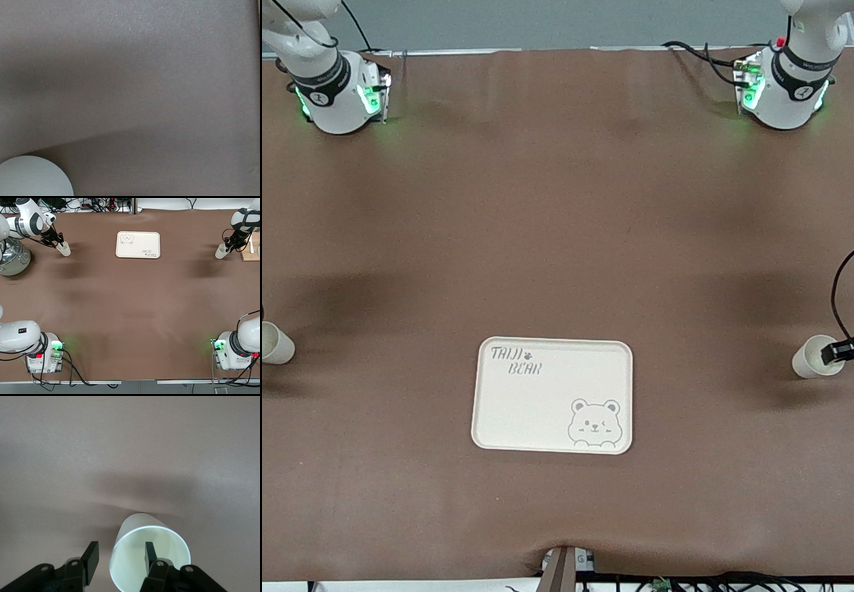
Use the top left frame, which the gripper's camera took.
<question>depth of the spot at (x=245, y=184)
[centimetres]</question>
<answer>21.3 cm.</answer>
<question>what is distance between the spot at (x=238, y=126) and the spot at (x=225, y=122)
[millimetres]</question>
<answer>9 mm.</answer>
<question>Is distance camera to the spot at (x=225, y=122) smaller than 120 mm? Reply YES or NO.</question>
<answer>NO.</answer>
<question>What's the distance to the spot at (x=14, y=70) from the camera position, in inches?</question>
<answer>7.4 in.</answer>
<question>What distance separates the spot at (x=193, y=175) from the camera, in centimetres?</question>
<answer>20.9 cm.</answer>
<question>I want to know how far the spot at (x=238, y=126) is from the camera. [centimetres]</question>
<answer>20.5 cm.</answer>
